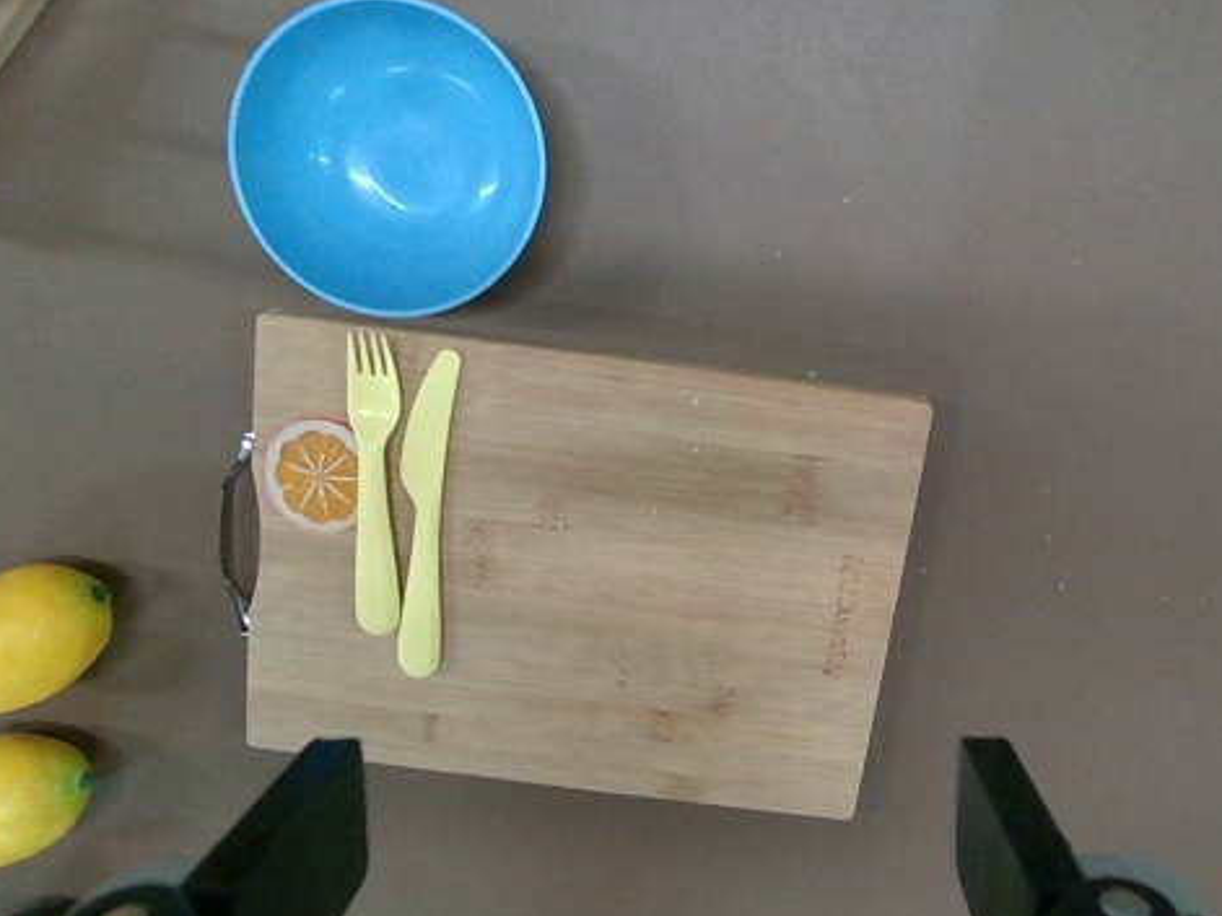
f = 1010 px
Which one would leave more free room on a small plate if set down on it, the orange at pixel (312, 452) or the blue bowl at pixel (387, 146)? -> the orange
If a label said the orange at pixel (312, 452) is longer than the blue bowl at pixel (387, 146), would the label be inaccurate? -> yes
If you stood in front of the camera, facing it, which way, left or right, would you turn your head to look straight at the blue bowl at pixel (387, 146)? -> right
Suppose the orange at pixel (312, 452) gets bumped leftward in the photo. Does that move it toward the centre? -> no
